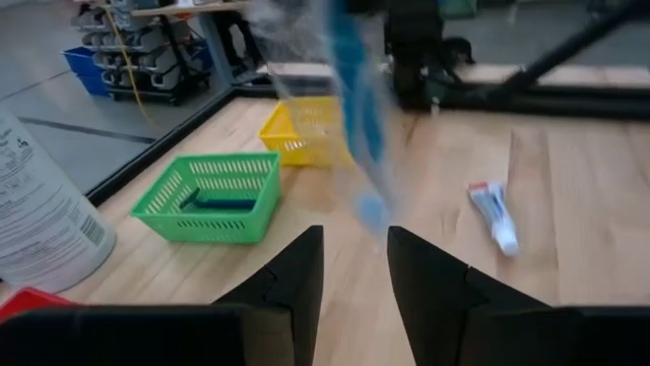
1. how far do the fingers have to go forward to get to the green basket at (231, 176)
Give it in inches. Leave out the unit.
12.4
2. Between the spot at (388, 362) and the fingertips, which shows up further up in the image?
the fingertips
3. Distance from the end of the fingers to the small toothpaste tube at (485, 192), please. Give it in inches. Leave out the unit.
11.8
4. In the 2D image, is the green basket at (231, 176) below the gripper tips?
no
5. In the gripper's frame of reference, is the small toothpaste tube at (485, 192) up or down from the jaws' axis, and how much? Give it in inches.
2.9 down
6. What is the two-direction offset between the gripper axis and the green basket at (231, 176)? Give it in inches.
5.5 to the left, then 3.2 down
